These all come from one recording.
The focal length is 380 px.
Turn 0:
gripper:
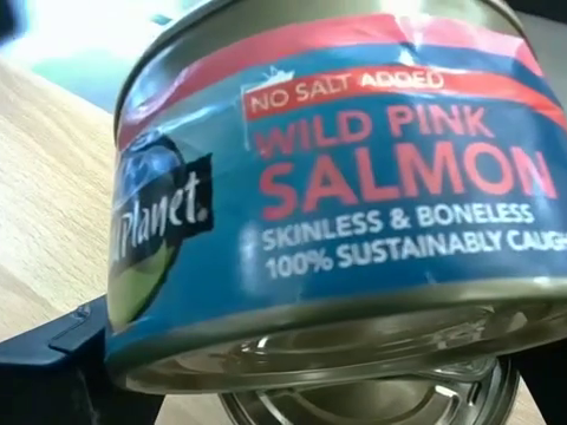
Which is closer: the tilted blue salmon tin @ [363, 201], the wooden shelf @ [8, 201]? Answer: The tilted blue salmon tin
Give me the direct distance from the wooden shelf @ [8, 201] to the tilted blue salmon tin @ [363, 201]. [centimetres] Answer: 20.3 cm
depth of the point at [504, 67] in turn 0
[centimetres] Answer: 6.0 cm
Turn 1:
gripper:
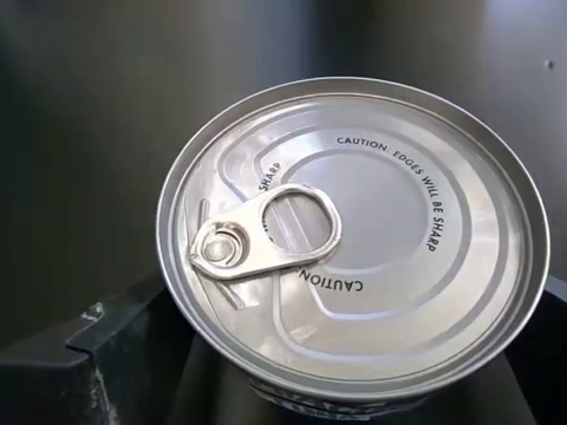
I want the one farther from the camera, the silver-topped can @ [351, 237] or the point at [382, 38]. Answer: The point at [382, 38]
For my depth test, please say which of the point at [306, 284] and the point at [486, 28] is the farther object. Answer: The point at [486, 28]
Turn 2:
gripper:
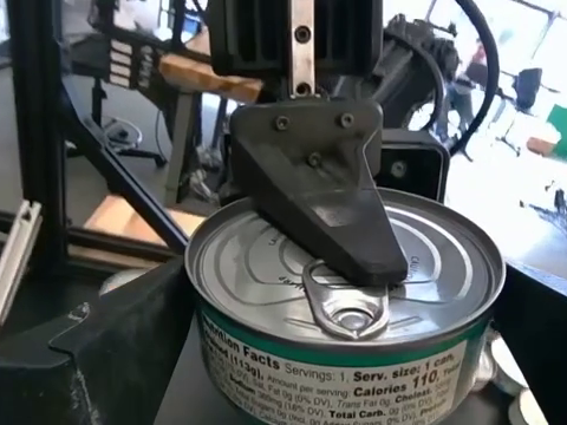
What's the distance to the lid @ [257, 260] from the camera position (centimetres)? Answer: 10.1 cm
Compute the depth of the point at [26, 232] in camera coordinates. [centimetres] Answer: 44.7 cm
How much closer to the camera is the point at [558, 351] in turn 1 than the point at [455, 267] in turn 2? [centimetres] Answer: 2.0 cm
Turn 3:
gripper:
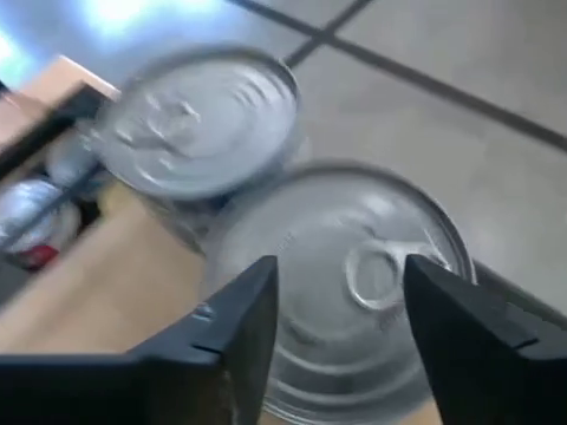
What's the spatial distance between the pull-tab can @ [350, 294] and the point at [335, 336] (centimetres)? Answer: 1.3 cm
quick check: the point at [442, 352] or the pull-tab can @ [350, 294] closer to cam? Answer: The point at [442, 352]
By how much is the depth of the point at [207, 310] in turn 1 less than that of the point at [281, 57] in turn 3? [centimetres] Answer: 173.8 cm
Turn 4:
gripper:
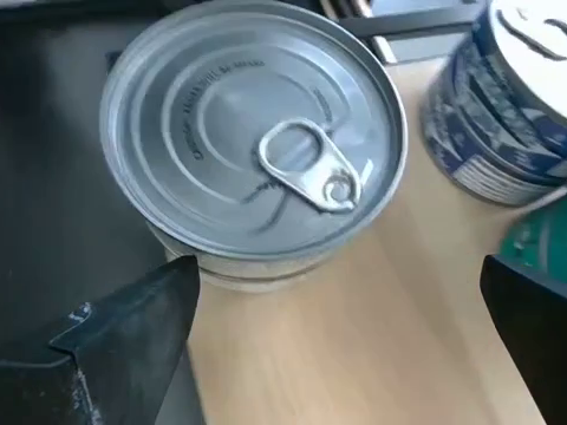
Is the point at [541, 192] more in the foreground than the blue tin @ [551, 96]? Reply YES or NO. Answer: NO
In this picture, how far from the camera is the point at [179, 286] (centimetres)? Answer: 9.5 cm
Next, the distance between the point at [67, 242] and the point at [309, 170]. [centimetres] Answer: 26.4 cm
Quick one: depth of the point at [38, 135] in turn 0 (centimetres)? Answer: 21.7 cm
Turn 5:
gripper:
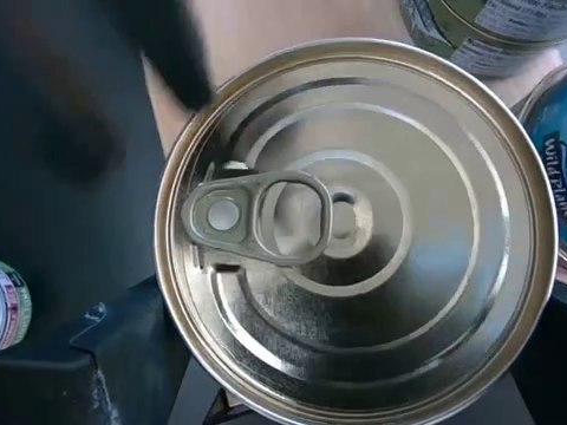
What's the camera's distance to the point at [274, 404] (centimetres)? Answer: 7.6 cm
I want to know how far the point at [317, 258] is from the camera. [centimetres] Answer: 8.5 cm
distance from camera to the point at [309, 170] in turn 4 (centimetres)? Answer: 10.7 cm
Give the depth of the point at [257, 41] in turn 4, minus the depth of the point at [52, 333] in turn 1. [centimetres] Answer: 5.4 cm
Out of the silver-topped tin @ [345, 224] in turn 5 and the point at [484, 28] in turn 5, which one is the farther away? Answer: The point at [484, 28] in turn 5
